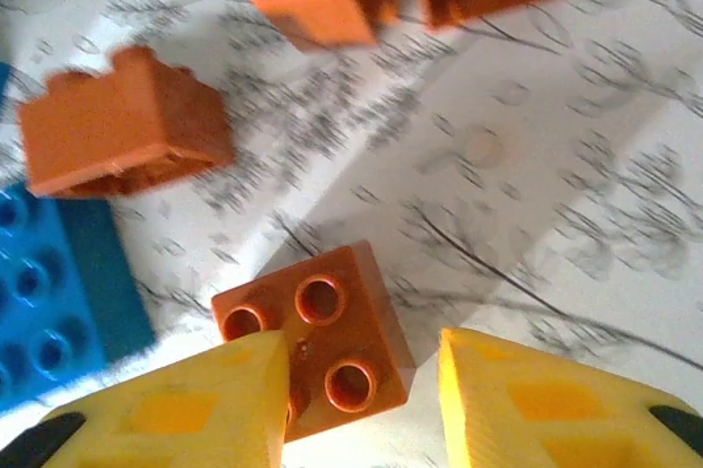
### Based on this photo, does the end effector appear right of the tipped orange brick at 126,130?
Yes.

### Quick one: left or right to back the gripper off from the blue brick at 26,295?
Right.

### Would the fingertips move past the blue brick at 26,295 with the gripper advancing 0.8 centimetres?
No.

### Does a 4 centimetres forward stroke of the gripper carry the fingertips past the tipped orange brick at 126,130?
Yes.

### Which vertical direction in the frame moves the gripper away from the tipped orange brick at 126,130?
Down.

